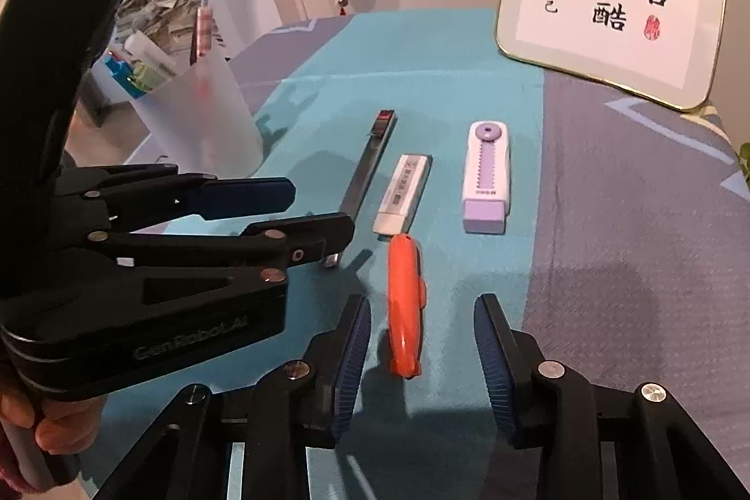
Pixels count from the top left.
Judging by eye, the white eraser at (402,194) is 19 cm from the camera.
The distance from the camera to the orange knife at (405,303) is 14 cm.
The z-distance from the camera to the bar at (366,163) is 22 cm.
The segment joining the round table at (652,222) and the purple case at (486,177) has a length of 10 cm.
